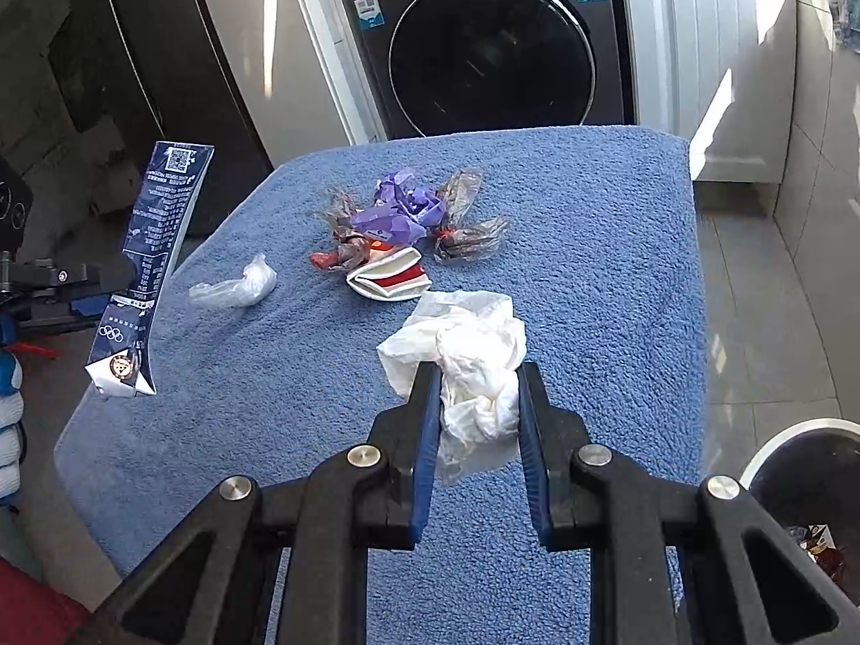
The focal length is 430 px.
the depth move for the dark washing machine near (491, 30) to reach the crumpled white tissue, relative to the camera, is closer
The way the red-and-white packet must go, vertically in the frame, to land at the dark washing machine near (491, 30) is up.
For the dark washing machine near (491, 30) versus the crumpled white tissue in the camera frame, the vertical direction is up.
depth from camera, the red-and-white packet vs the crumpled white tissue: farther
